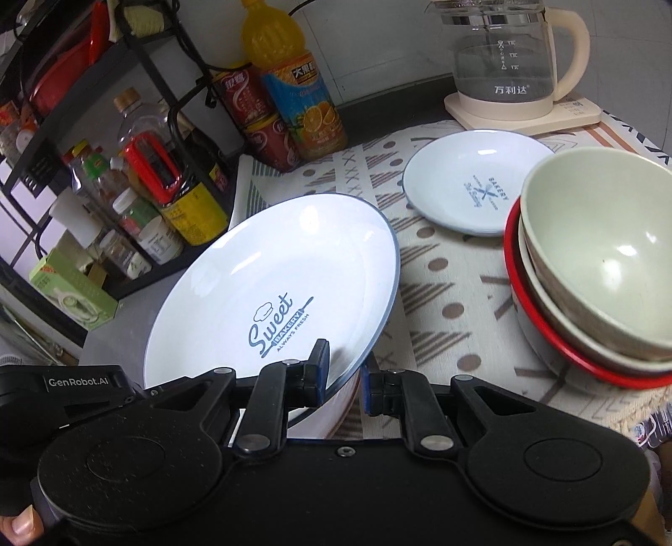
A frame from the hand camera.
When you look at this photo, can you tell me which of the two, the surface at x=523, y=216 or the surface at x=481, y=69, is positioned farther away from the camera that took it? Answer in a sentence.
Given the surface at x=523, y=216 and the surface at x=481, y=69, the farther one from the lens is the surface at x=481, y=69.

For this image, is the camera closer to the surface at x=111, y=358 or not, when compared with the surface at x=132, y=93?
no

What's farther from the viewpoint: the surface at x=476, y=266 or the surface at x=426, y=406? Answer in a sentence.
In terms of distance to the camera, between the surface at x=476, y=266 and the surface at x=426, y=406 the larger belongs to the surface at x=476, y=266.

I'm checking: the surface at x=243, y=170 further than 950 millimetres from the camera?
no

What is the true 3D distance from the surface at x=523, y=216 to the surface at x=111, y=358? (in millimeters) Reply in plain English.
Straight-line distance, the surface at x=523, y=216 to the surface at x=111, y=358: 516 millimetres.

